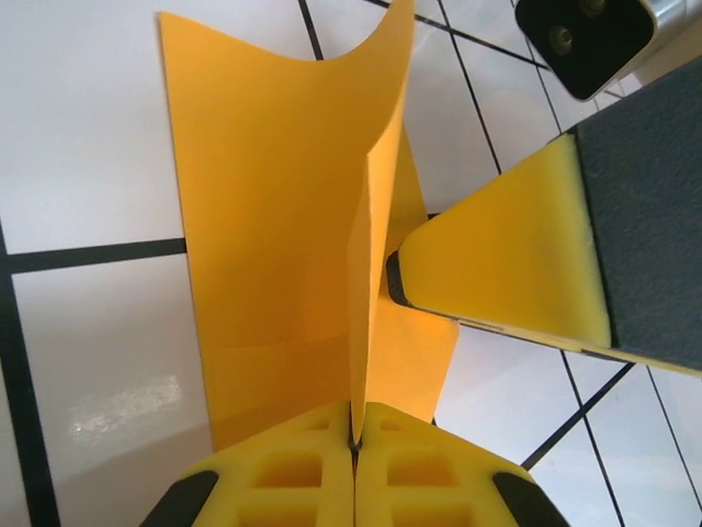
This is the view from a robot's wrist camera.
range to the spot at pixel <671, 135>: 6.3cm
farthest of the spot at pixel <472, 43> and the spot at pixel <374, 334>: the spot at pixel <472, 43>
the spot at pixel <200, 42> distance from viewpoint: 12.3cm
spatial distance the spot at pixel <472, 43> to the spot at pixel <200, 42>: 16.9cm
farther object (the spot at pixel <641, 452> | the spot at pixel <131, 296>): the spot at pixel <641, 452>
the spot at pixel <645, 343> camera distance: 6.5cm
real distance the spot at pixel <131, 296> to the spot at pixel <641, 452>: 26.0cm
